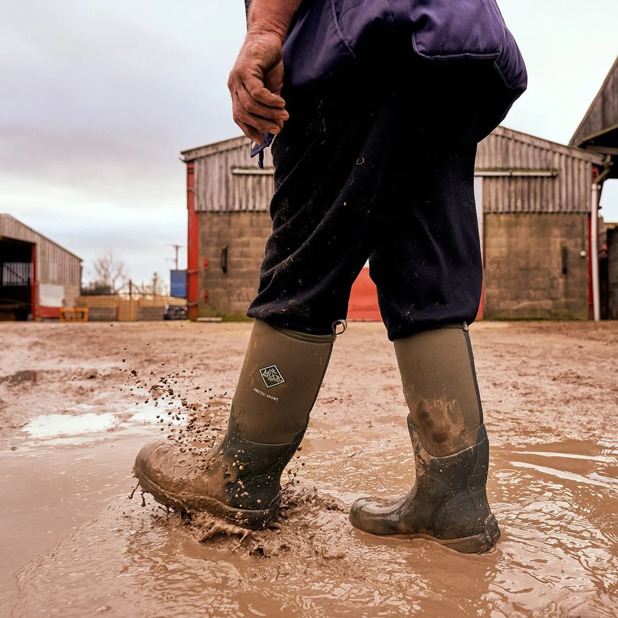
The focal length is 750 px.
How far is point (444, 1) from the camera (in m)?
1.325
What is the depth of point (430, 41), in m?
1.316
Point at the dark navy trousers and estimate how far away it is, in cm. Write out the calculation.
Position in the image: (378, 196)
Edge pixels: (322, 332), (438, 60)
Apparent size = sqrt((438 - 322)^2 + (332 - 60)^2) = 296 px
Actual size ≈ 53.6 cm
Distance = focal length * actual size / apparent size = 750 * 53.6 / 296 = 135.8 cm
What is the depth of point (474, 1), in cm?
133.8
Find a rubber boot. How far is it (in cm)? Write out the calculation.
Position in the image: (439, 449)
Edge pixels: (437, 541), (442, 328)
Apparent size = sqrt((442 - 437)^2 + (541 - 328)^2) = 213 px
Actual size ≈ 38.8 cm
Distance = focal length * actual size / apparent size = 750 * 38.8 / 213 = 136.6 cm
